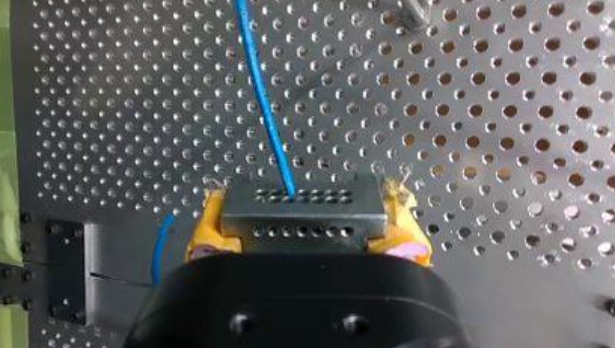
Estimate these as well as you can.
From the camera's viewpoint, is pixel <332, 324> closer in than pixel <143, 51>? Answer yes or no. Yes.
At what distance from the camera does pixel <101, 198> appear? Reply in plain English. The camera is 40.9 cm from pixel <101, 198>.
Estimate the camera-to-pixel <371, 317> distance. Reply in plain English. The camera is 7.4 cm from pixel <371, 317>.
